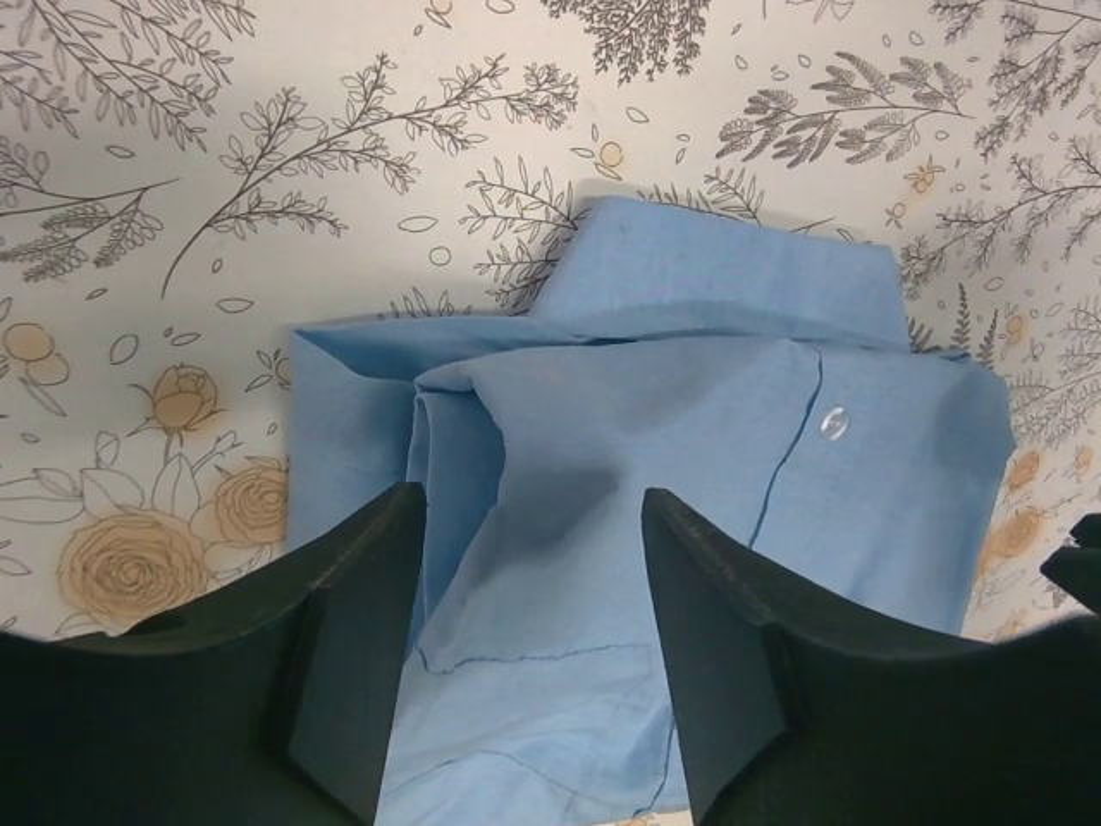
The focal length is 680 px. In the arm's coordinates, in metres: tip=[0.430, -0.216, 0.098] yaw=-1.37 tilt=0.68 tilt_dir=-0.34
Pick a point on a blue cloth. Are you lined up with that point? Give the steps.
Blue cloth: pixel (690, 351)
Going straight down, the gripper lands at: (474, 441)
Gap right in the image ≈ 0.069 m
Gap up in the image ≈ 0.020 m
Image right, in the arm's axes = (cos(yaw), sin(yaw)) = (cos(-1.37), sin(-1.37)) = (0.199, -0.980)
Image up, in the arm's axes = (-sin(yaw), cos(yaw)) = (0.980, 0.199)
Move = gap right × image right + gap up × image up = 0.069 × (0.199, -0.980) + 0.020 × (0.980, 0.199) = (0.033, -0.064) m
Goal = tip + move = (0.430, -0.216) + (0.033, -0.064) = (0.463, -0.280) m
Distance to move = √(0.033² + (-0.064)²) = 0.072 m
Lined up (within 0.02 m)? 0.072 ≥ 0.02, so no
